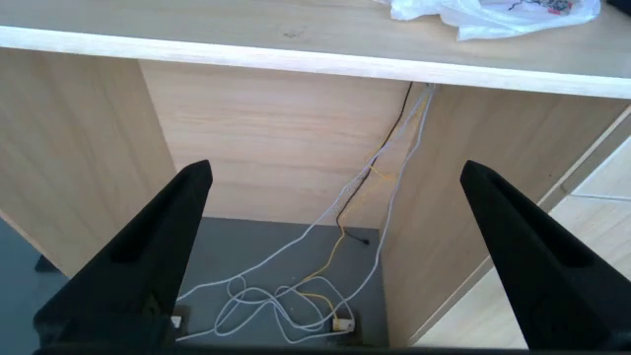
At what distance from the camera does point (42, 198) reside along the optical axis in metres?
0.570

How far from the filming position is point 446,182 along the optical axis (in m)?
0.692

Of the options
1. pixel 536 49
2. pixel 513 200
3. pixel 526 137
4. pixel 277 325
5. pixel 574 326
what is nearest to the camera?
pixel 574 326

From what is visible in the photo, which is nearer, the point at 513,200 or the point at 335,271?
the point at 513,200

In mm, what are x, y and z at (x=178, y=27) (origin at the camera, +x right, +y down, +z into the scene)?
(-115, -134, 271)

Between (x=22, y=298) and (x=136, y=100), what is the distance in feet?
2.351

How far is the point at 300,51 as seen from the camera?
0.253 metres

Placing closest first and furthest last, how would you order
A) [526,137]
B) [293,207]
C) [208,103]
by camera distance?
[526,137] → [208,103] → [293,207]

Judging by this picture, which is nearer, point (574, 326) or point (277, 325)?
point (574, 326)

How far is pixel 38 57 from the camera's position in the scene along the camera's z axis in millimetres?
530

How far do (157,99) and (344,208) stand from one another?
0.693 meters

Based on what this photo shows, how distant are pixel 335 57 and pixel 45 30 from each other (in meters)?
0.227

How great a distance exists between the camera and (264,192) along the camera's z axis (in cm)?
114.0

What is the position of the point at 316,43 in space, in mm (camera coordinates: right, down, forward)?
(2, -116, 264)

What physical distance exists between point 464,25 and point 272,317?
100.1cm

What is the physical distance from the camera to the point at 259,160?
1.020 meters

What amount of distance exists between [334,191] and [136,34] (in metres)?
0.893

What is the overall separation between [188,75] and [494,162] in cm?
71.9

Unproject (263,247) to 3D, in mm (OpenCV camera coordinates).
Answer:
(-185, 228, 1182)

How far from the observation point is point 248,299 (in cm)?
107.6

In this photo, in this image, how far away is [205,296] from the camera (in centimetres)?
107.5

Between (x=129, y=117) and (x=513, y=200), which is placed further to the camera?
(x=129, y=117)

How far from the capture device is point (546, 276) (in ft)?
0.274
